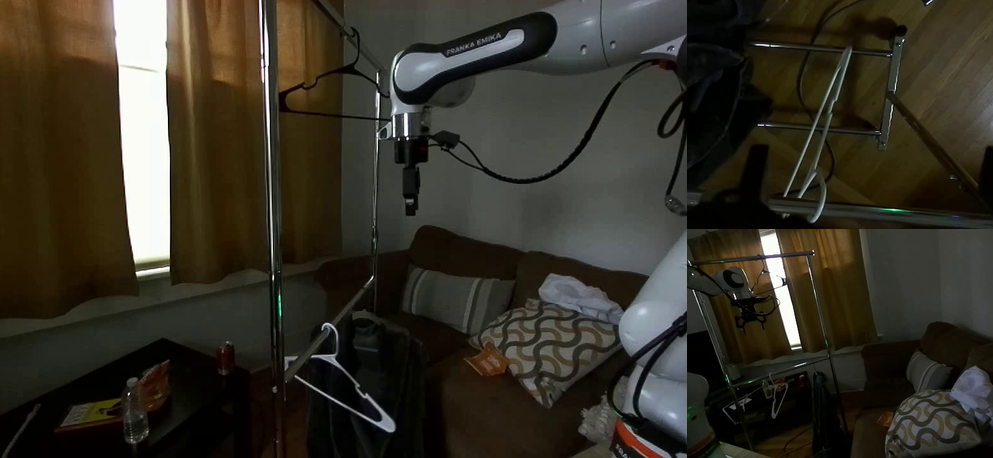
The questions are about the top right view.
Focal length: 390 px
Input: In terms of depth, which comes first from the camera: the bottom railing at 889,212 or the point at 849,25?
Output: The bottom railing at 889,212.
Input: For this image, determine the depth of the point at 931,204. Round it.
Output: 1.5 m.
Input: Of the point at 879,23 and the point at 722,142, which lies nearer to the camera?
Output: The point at 722,142.
Input: What's the camera's distance to the point at 834,177? Round it.
Output: 1.4 m.
